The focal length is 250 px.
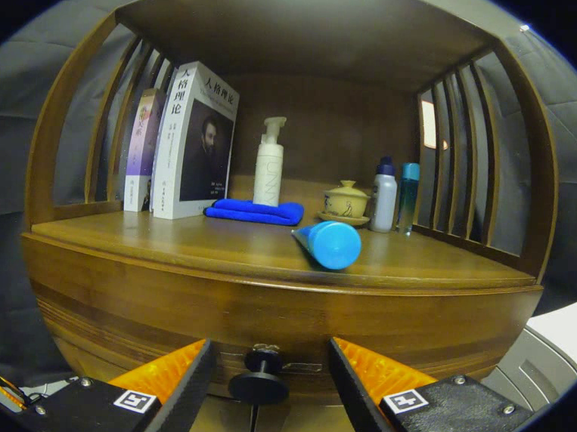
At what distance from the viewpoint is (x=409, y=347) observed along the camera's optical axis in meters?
0.138

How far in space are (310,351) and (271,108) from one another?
1.668 ft

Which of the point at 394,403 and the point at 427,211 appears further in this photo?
the point at 427,211

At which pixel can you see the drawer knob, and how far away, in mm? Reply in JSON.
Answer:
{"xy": [259, 380], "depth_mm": 101}

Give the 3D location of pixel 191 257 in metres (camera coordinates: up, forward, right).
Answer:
(-0.030, 0.149, -0.062)

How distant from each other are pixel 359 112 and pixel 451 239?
0.349m

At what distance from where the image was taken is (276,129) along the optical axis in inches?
15.62

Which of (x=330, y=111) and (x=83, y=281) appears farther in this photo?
(x=330, y=111)

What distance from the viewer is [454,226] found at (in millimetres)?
331

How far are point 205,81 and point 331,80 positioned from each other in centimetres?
30.4

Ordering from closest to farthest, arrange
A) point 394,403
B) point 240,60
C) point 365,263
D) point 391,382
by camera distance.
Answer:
point 394,403 → point 391,382 → point 365,263 → point 240,60

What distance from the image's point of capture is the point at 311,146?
49.5 cm

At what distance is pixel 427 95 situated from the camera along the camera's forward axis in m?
0.412

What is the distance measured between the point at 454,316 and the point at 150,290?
0.218 meters

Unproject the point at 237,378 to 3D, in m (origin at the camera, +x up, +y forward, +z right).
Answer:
(-0.099, 0.102, -0.026)

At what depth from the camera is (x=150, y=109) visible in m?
0.312

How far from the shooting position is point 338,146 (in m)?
0.493

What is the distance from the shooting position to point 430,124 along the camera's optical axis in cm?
42.0
